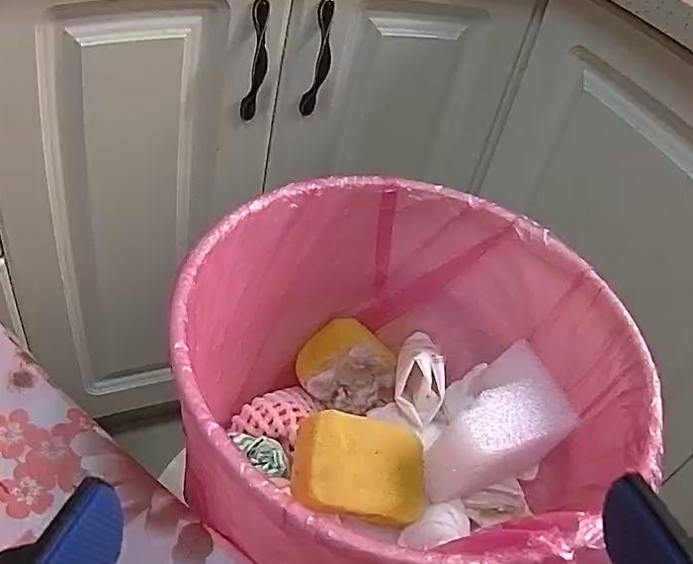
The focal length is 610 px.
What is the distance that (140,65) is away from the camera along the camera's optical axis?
0.513 metres

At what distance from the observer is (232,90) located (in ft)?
1.891

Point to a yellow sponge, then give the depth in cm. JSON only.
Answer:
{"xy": [357, 468], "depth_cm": 28.7}

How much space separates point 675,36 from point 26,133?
1.982 feet

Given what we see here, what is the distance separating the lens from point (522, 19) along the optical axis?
25.38 inches

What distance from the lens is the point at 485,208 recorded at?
35.8 cm

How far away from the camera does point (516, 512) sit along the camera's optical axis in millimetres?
337

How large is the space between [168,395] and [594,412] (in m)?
0.681

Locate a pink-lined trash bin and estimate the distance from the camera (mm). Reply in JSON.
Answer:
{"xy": [266, 280], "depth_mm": 357}

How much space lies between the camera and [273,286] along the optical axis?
0.367 meters

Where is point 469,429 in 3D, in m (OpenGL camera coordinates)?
(0.060, -0.072, -0.289)

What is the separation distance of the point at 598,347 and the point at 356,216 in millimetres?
162

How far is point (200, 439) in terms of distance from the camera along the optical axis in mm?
219

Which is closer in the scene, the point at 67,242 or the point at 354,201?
the point at 354,201

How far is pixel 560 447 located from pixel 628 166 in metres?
0.374

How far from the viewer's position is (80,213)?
59.5cm

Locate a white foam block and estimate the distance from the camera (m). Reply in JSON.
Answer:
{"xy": [499, 420], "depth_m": 0.300}

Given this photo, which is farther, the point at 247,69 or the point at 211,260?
the point at 247,69

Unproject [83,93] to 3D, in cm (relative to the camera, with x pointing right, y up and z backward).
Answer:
(-24.1, 17.5, -50.6)

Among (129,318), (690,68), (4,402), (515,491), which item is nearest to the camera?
(4,402)
